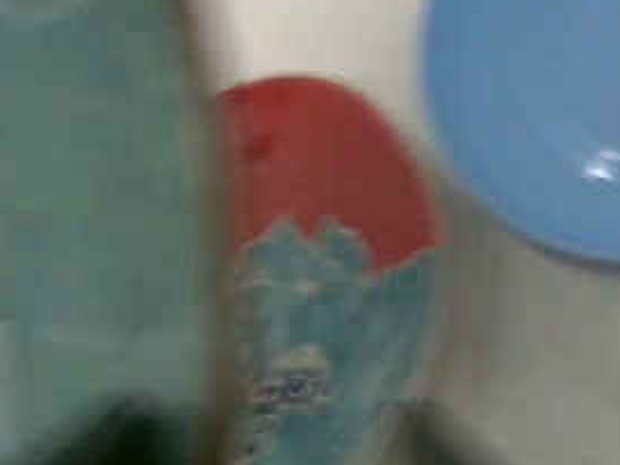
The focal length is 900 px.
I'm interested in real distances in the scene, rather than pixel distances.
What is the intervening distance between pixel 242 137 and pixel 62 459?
1.035ft

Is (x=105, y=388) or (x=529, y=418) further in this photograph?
(x=529, y=418)

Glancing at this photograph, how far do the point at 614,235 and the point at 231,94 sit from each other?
0.662 feet

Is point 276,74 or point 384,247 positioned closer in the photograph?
point 384,247

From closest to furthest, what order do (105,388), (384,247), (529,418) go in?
(105,388), (529,418), (384,247)

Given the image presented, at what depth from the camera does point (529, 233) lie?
0.312 metres

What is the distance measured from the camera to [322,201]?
39.1cm

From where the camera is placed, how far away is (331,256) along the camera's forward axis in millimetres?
381

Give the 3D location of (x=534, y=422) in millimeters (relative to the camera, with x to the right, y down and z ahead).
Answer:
(80, 68, 313)

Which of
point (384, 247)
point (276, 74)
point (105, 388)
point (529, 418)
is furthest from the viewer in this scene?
point (276, 74)

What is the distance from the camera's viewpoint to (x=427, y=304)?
331mm

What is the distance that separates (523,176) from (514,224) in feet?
0.091

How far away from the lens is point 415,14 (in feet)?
1.331

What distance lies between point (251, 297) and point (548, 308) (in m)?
0.140

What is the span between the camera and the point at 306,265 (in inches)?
15.30

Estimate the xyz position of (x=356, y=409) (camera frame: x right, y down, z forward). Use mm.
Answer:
(18, 69, 344)

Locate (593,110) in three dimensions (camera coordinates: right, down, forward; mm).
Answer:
(104, -44, 333)

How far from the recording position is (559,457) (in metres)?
0.303

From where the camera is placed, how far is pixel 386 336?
1.135 feet

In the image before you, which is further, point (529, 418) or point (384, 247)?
point (384, 247)

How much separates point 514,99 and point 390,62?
7.2 centimetres

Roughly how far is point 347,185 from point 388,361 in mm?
82

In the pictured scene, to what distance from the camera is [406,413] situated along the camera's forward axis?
339 millimetres
